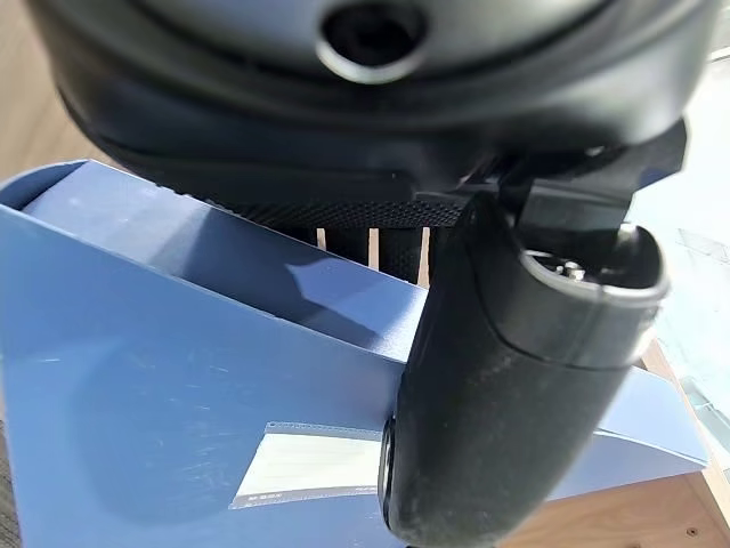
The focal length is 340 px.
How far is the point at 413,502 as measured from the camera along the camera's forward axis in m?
0.086

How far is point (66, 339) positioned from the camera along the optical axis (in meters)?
0.088

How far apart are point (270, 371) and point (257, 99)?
6.1 centimetres

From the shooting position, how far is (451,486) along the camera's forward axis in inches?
3.13

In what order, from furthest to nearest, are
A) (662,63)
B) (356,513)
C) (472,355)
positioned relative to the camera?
1. (356,513)
2. (472,355)
3. (662,63)

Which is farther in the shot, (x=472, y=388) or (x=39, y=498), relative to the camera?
(x=39, y=498)

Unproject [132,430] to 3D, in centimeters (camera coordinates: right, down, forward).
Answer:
(-7.3, 4.2, 10.1)

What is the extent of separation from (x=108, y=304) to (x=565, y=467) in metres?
0.108

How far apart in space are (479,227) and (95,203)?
90mm

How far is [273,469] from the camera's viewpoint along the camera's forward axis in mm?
110

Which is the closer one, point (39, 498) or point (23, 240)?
point (23, 240)

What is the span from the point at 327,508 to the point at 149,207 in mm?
119

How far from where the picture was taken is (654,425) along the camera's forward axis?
0.146 metres

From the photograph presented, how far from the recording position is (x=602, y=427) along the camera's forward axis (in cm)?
13.4

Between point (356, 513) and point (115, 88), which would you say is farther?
point (356, 513)

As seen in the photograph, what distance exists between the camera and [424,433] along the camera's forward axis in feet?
0.253

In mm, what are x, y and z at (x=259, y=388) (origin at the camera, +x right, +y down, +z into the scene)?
(-31, 26, 89)

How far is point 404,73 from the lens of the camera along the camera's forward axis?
0.046 m

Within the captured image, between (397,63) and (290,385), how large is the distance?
0.243 feet

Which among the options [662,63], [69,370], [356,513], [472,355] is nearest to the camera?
[662,63]

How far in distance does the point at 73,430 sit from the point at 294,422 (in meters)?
0.068

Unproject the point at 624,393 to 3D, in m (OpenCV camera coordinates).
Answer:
(0.104, 0.045, 0.147)

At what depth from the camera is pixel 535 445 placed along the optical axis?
0.226ft
